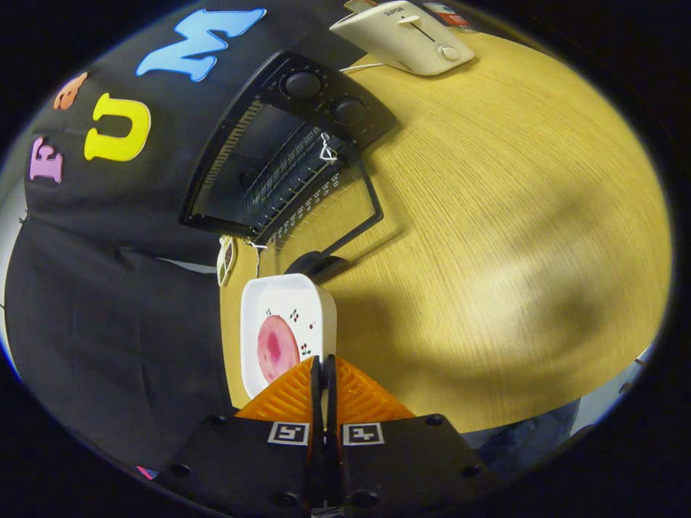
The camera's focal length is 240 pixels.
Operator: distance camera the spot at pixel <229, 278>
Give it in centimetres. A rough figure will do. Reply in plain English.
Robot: The z-distance from the camera to the spot at pixel <229, 278> is 61 centimetres.
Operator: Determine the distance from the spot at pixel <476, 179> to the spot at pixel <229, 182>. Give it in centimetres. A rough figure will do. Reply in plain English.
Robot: The spot at pixel <476, 179> and the spot at pixel <229, 182> sit about 42 centimetres from each other.
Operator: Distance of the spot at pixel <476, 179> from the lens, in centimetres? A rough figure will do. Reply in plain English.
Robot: The z-distance from the camera to the spot at pixel <476, 179> is 18 centimetres.
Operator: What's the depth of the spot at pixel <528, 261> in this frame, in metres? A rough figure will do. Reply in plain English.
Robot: Looking through the camera, the spot at pixel <528, 261> is about 0.14 metres away.
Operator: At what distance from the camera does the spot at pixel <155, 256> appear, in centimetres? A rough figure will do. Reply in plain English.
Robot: Looking through the camera, the spot at pixel <155, 256> is about 83 centimetres away.
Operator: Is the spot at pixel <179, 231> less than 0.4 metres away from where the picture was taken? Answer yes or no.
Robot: no
